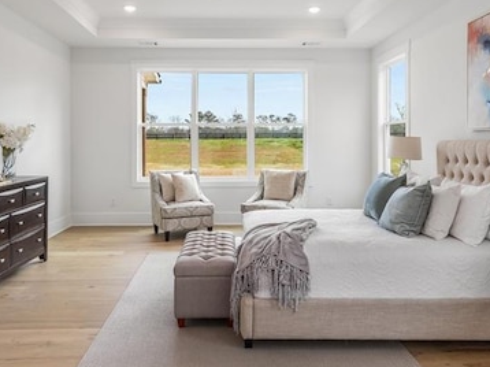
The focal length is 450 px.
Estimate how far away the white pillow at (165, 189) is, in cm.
593.4
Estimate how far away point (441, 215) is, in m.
2.939
